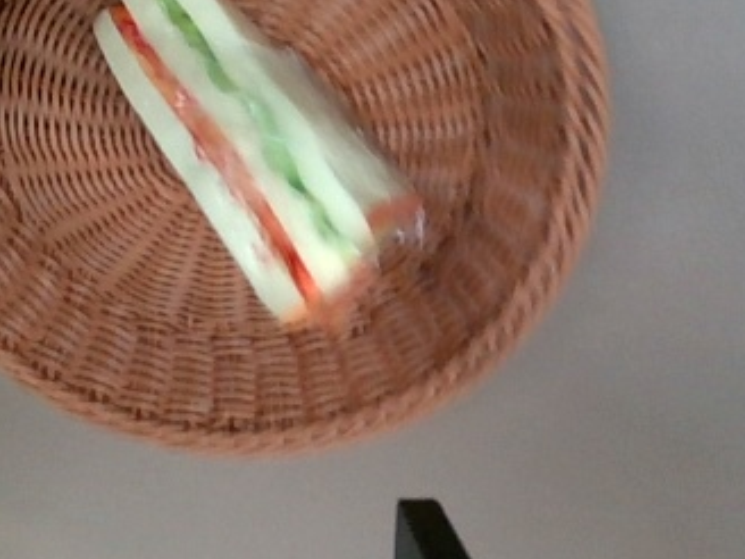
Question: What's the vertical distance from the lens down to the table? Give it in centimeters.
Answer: 37.1 centimeters

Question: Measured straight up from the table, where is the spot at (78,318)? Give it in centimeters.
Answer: 2.5 centimeters

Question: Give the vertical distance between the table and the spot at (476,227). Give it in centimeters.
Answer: 2.3 centimeters

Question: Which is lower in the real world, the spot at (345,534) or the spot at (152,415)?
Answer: the spot at (345,534)

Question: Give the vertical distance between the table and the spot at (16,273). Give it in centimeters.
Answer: 2.8 centimeters

